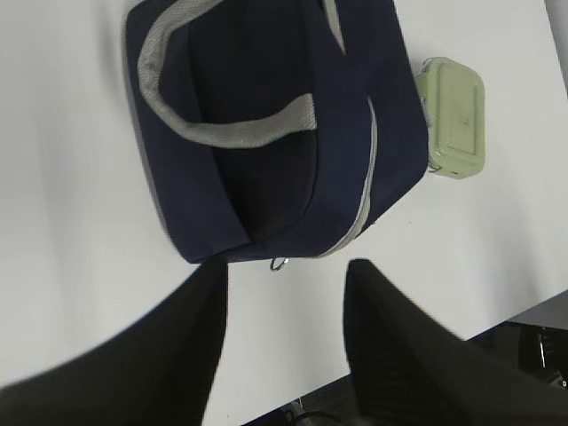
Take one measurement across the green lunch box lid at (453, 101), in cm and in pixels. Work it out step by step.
Physical size ~ 15.0 cm
Edge pixels: (446, 57), (465, 177)
Size in the image = sqrt((465 - 446)**2 + (177 - 57)**2) = 121 px
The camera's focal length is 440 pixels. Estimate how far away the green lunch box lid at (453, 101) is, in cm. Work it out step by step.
Depth = focal length * physical size / size in the image = 440 * 15.0 / 121 = 54.5 cm
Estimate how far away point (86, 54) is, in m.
0.40
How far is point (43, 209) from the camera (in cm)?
36.5
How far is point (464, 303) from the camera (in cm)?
56.4
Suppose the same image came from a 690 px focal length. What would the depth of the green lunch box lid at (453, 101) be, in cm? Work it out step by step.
Depth = focal length * physical size / size in the image = 690 * 15.0 / 121 = 85.5 cm
